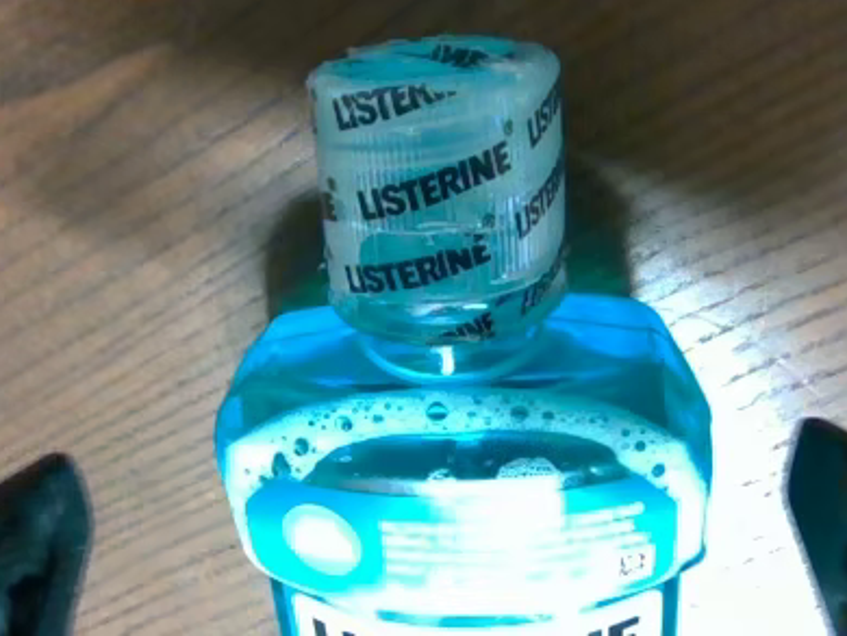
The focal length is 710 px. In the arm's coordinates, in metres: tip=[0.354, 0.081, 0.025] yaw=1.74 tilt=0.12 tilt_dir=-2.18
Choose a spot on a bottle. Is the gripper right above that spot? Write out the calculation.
Bottle: pixel (461, 433)
Going straight down, the gripper lands at: (413, 500)
Error right in the image ~ 0.006 m
Error up in the image ~ 0.012 m
Image right, in the arm's axes = (cos(yaw), sin(yaw)) = (cos(1.74), sin(1.74)) = (-0.168, 0.986)
Image up, in the arm's axes = (-sin(yaw), cos(yaw)) = (-0.986, -0.168)
Move = error right * image right + error up * image up = 0.006 * (-0.168, 0.986) + 0.012 * (-0.986, -0.168) = (-0.013, 0.004) m
New position = tip + move = (0.354, 0.081) + (-0.013, 0.004) = (0.341, 0.085) m
Length of the move = sqrt((-0.013)**2 + 0.004**2) = 0.014 m
Lined up (within 0.02 m)? 0.014 < 0.02, so yes
